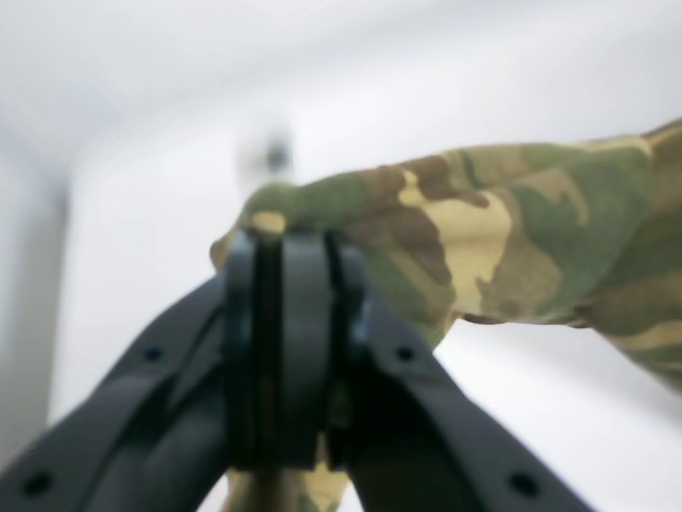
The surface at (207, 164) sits 24.2in from the camera.
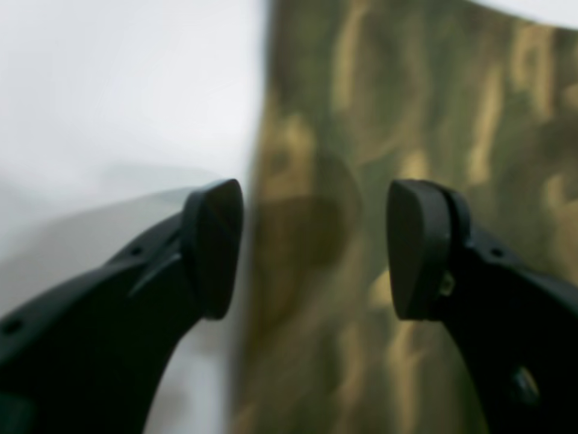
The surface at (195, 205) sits 3.3in from the camera.
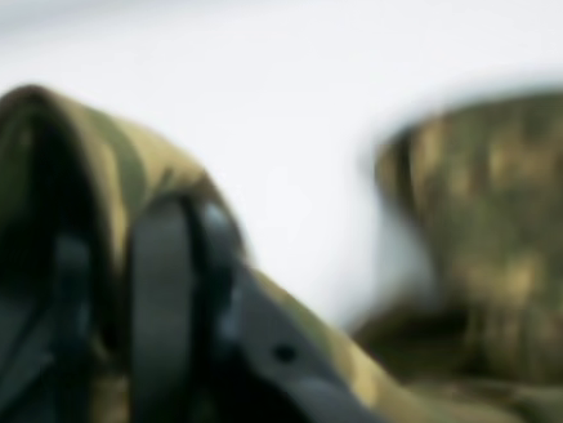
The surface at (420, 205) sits 16.6in from the camera.
